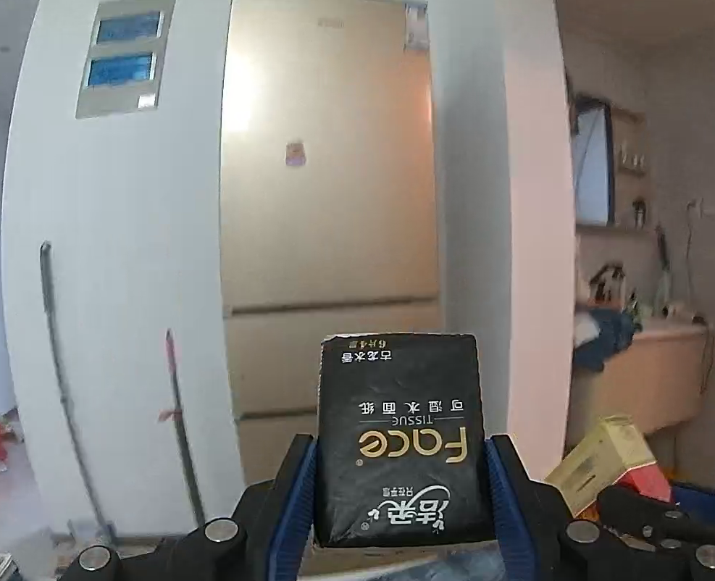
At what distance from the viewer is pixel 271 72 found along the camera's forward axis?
0.968 metres

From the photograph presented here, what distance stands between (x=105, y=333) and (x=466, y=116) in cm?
145.7

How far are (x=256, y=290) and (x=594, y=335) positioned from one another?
103.7cm

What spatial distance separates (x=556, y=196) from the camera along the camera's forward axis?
1.240 meters

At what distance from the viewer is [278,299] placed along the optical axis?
100.8 centimetres

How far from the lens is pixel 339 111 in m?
1.010

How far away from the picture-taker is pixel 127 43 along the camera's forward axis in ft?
4.337

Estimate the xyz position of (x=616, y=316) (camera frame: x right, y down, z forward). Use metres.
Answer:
(0.858, 0.072, 1.301)

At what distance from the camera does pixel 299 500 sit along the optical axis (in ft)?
0.299

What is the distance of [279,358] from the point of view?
39.94 inches

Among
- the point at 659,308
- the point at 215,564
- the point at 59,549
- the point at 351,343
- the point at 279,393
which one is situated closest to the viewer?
the point at 215,564

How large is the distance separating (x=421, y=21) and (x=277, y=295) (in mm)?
816

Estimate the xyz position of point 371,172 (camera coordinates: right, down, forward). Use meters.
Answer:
(0.029, -0.281, 1.038)

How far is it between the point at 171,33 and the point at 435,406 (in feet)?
5.758

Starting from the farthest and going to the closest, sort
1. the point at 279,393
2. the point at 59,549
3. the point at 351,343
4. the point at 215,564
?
the point at 59,549
the point at 279,393
the point at 351,343
the point at 215,564

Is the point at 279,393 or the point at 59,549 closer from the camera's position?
the point at 279,393

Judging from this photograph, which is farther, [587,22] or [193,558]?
[587,22]

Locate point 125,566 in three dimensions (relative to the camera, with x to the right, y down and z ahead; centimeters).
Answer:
(-4.7, 5.2, 6.6)

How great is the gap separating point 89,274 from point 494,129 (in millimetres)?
1421

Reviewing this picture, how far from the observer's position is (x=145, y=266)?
140.3 cm

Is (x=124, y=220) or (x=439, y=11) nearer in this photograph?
(x=124, y=220)

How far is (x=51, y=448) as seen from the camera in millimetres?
1332

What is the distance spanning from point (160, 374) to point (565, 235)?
1411 mm
